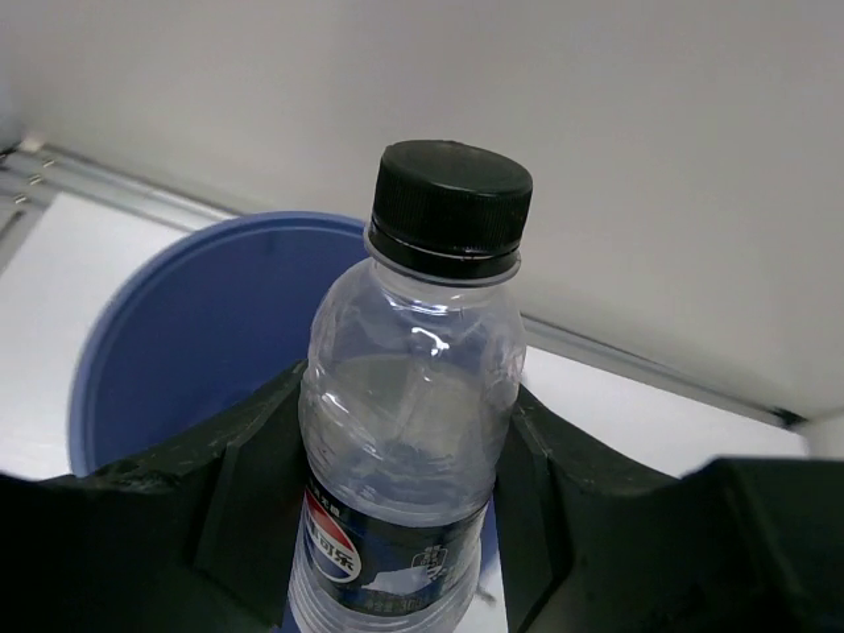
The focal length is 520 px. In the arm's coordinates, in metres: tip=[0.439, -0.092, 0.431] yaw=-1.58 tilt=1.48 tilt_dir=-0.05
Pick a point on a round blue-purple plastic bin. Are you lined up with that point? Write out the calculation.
Round blue-purple plastic bin: pixel (212, 317)
Where the gripper would land if it went straight down: (400, 379)
Error right in the image ≈ -0.064 m
Error up in the image ≈ 0.124 m
Image right, in the arm's axes = (cos(yaw), sin(yaw)) = (cos(-1.58), sin(-1.58)) = (-0.009, -1.000)
Image up, in the arm's axes = (-sin(yaw), cos(yaw)) = (1.000, -0.009)
Move = error right × image right + error up × image up = -0.064 × (-0.009, -1.000) + 0.124 × (1.000, -0.009) = (0.125, 0.063) m
Goal = tip + move = (0.439, -0.092) + (0.125, 0.063) = (0.564, -0.029) m
Length of the move = √(0.125² + 0.063²) = 0.140 m
Lined up (within 0.02 m)? 0.140 ≥ 0.02, so no
